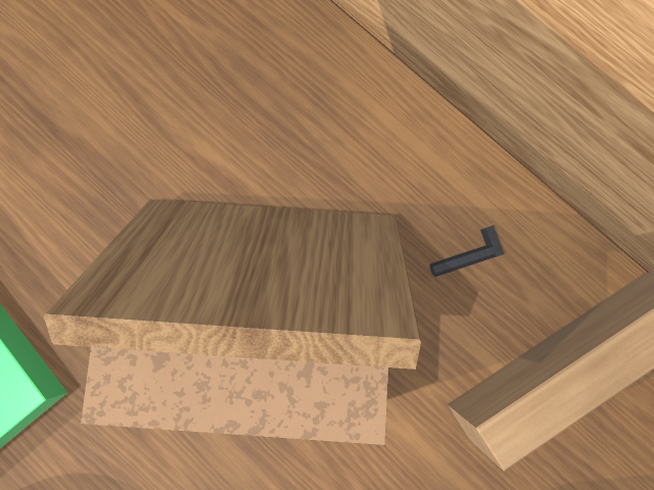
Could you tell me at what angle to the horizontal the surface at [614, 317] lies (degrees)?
90°
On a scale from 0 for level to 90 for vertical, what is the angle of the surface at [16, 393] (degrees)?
0°
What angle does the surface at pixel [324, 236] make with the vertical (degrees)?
37°
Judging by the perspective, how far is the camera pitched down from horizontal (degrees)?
82°
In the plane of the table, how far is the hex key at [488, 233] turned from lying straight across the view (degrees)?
18°
